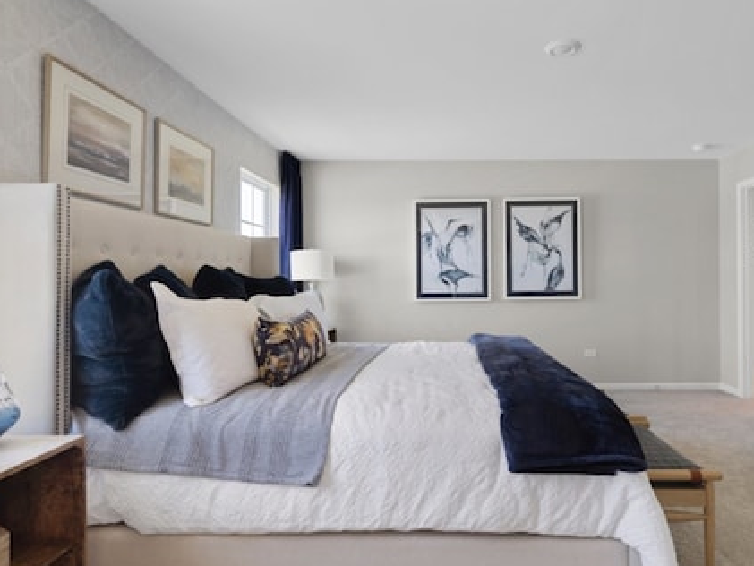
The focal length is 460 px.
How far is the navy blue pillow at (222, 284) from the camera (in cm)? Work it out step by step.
Endpoints: (191, 286), (245, 287)
Real size ≈ 28.7 cm
Size in pixels = √((245 - 191)² + (287 - 286)²) = 54 px
Depth = focal length · real size / size in pixels = 460 · 28.7 / 54 = 244.5 cm
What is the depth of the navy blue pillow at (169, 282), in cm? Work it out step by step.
Endpoints: (155, 265), (193, 298)
Real size ≈ 21.3 cm
Size in pixels = √((193 - 155)² + (298 - 265)²) = 50 px
Depth = focal length · real size / size in pixels = 460 · 21.3 / 50 = 196.0 cm
